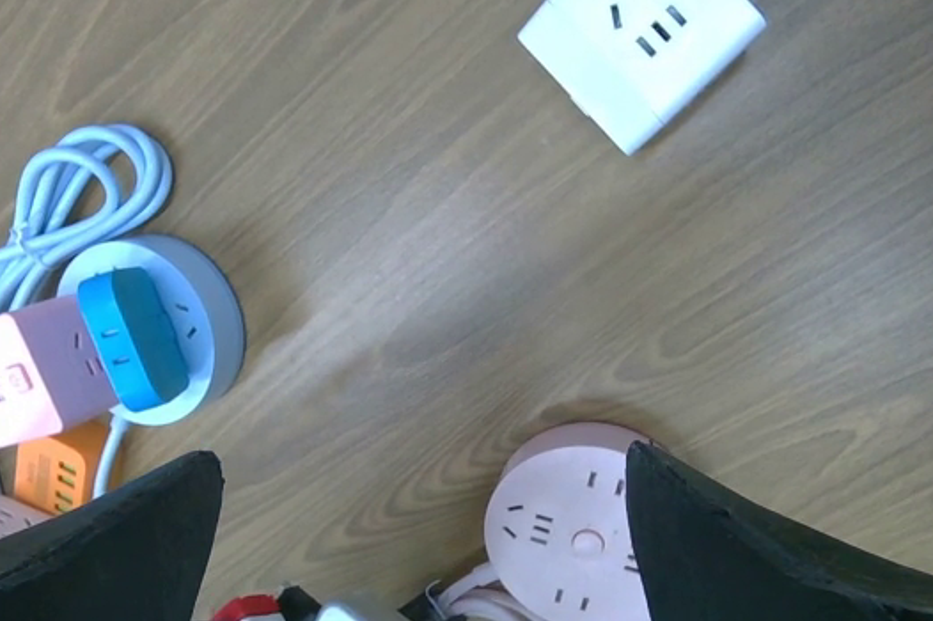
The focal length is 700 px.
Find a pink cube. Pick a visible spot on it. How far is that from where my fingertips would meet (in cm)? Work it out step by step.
Where the fingertips would meet: at (420, 464), depth ≈ 14.9 cm
Pink cube: at (25, 373), depth ≈ 31.5 cm
Ahead = object depth − fingertip depth = 31.5 − 14.9 = 16.6 cm
Right of the fingertips ≈ -18.5 cm
Down from the fingertips ≈ -1.9 cm
Distance = √(ahead² + right² + down²) = √(16.6² + (-18.5)² + (-1.9)²) = 24.9 cm
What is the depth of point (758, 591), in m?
0.09
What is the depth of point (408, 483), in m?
0.38
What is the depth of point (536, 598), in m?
0.34
